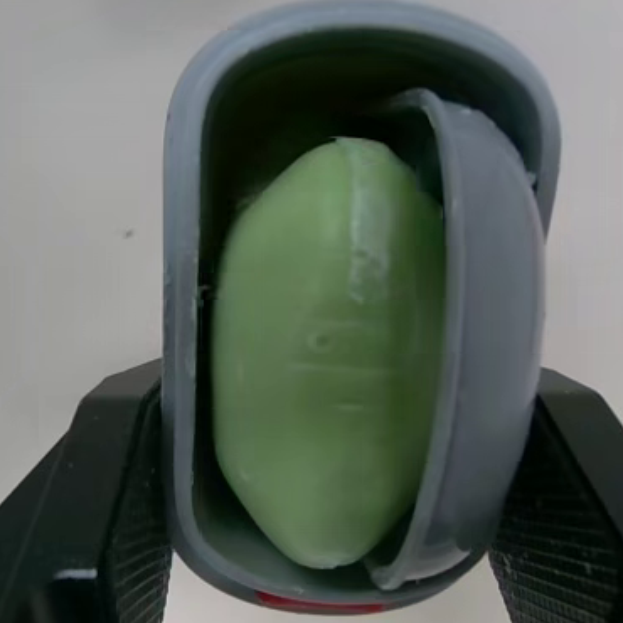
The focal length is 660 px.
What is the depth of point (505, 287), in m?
0.06
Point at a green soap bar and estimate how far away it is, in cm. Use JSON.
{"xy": [329, 354], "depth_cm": 6.2}
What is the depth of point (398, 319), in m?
0.06
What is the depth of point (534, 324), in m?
0.06
